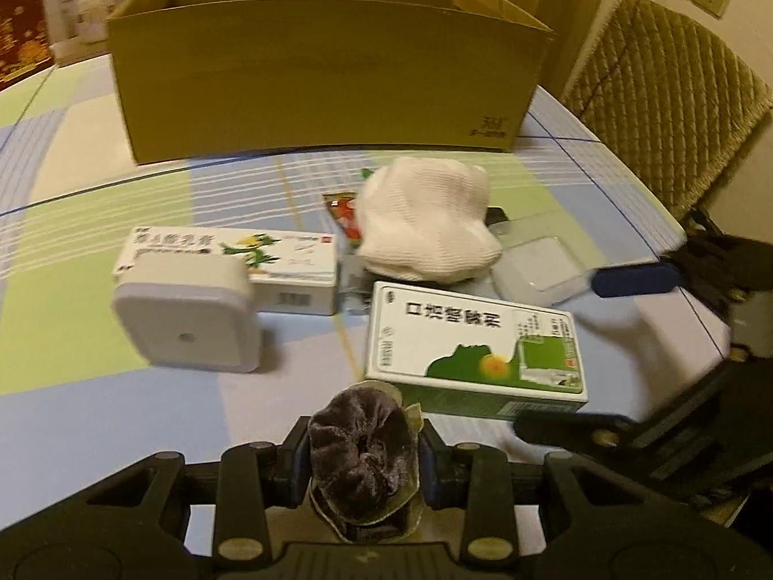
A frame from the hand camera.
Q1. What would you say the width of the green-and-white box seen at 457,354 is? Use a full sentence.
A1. The width of the green-and-white box seen at 457,354 is 6.0 cm.

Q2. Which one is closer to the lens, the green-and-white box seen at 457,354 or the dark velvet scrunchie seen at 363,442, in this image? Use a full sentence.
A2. Of the green-and-white box seen at 457,354 and the dark velvet scrunchie seen at 363,442, the one in front from the camera's view is the dark velvet scrunchie.

